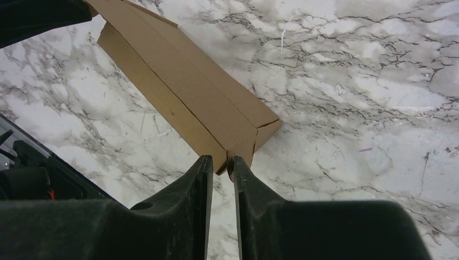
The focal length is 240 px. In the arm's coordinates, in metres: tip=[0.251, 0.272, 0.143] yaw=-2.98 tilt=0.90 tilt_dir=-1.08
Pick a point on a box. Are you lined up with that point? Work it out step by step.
Box: pixel (225, 123)
Going straight down, the gripper lands at: (269, 143)
Offset right in the picture ~ -0.004 m
Offset up in the picture ~ 0.023 m
Picture right, in the arm's axes = (cos(yaw), sin(yaw)) = (cos(-2.98), sin(-2.98)) = (-0.987, -0.161)
Picture up, in the arm's axes = (-sin(yaw), cos(yaw)) = (0.161, -0.987)
Move = offset right * picture right + offset up * picture up = -0.004 * (-0.987, -0.161) + 0.023 * (0.161, -0.987) = (0.008, -0.022) m
New position = tip + move = (0.251, 0.272) + (0.008, -0.022) = (0.259, 0.250) m
Distance to move = sqrt(0.008**2 + (-0.022)**2) = 0.023 m
Lined up (within 0.02 m)? 0.023 >= 0.02, so no
